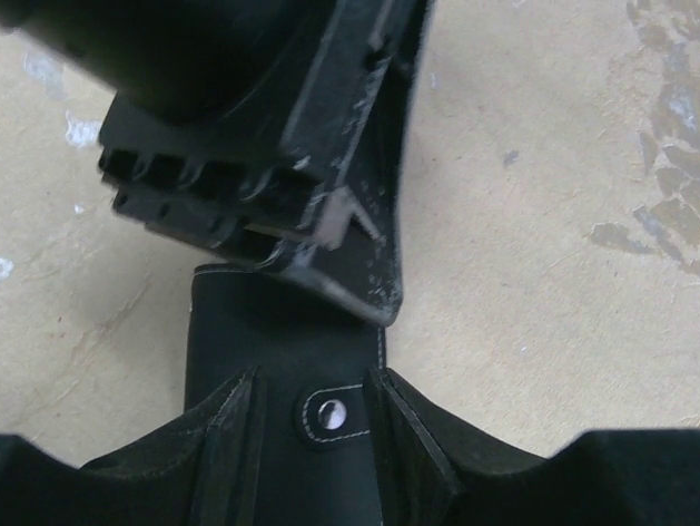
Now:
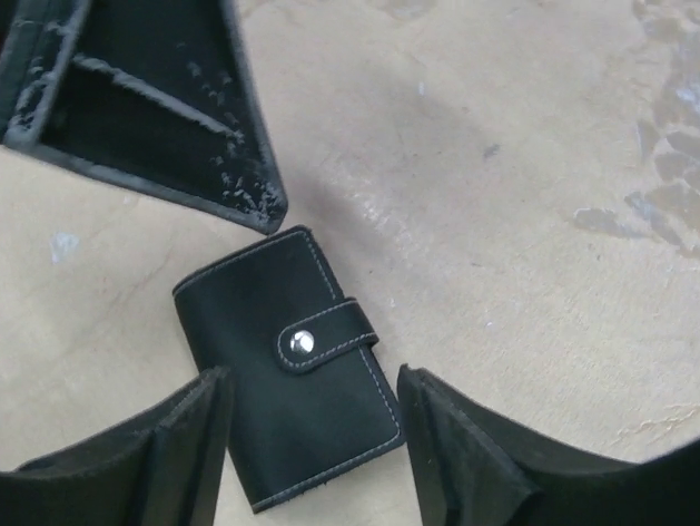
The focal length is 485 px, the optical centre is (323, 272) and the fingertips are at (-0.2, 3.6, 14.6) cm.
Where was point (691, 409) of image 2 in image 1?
[698, 420]
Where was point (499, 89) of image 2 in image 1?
[512, 89]
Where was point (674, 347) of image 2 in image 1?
[682, 361]
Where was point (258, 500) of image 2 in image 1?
out of view
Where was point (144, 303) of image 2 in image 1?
[121, 349]
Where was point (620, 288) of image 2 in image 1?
[635, 304]
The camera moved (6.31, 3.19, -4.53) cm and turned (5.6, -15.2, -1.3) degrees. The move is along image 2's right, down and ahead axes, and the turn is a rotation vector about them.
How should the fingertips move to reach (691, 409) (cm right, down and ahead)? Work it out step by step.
Same point in image 1: (698, 420)
Lens distortion: small
Without the rotation = (698, 420) rotated by (-5.6, 15.2, 1.3) degrees = (986, 545)
Parallax in x = 986 - 691 = 295 px
Pixels from centre = 986 - 323 = 663 px
Depth = (focal length * move right - pixels from centre * move ahead) / parallax = (485 * 6.31 - 663 * (-4.53)) / 295 = (3060.35 - (-3003.39)) / 295 = 6063.74 / 295 = 20.6 cm
Right of the camera ~ 15.9 cm
Down from the camera ~ 5.9 cm
Offset = (right, down, depth) - fingertips = (15.9, 5.9, 20.6) - (-0.2, 3.6, 14.6) = (16.1, 2.3, 6.0) cm
Between the fingers? no
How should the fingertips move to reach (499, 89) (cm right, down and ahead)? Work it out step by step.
Same point in image 1: (512, 89)
Lens distortion: small
Without the rotation = (512, 89) rotated by (-5.6, 15.2, 1.3) degrees = (676, 124)
Parallax in x = 676 - 499 = 177 px
Pixels from centre = 676 - 323 = 353 px
Depth = (focal length * move right - pixels from centre * move ahead) / parallax = (485 * 6.31 - 353 * (-4.53)) / 177 = (3060.35 - (-1599.09)) / 177 = 4659.44 / 177 = 26.3 cm
Right of the camera = (x - centre x) * depth / focal length = (499 - 323) * 26.3 / 485 = 9.5 cm
Down from the camera = (y - centre y) * depth / focal length = (89 - 272) * 26.3 / 485 = -9.9 cm
Offset = (right, down, depth) - fingertips = (9.5, -9.9, 26.3) - (-0.2, 3.6, 14.6) = (9.7, -13.5, 11.7) cm
Between the fingers? no
